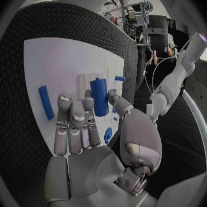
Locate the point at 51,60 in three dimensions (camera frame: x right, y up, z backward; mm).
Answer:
(-98, 66, -91)

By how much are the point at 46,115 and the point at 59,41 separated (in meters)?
0.120

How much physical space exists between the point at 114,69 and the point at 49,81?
23.1 centimetres

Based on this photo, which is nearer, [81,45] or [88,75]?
[81,45]

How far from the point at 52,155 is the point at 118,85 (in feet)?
1.108

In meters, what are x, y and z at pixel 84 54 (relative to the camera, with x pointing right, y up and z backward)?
(-0.047, 0.100, -0.145)

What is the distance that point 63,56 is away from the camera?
0.355ft

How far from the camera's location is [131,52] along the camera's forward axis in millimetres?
412

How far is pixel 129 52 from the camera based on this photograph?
37.5 centimetres

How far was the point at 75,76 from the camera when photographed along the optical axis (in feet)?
0.467

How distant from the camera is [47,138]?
106 millimetres

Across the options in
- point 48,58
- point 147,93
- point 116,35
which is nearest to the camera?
point 48,58

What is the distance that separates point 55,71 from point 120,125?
481 mm

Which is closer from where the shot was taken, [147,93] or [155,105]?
[155,105]

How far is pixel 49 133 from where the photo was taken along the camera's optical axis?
4.38 inches

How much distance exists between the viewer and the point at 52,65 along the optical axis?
0.312ft

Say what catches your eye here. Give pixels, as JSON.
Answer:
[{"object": "blue plastic cylinder", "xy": [98, 96]}]

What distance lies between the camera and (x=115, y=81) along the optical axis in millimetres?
282
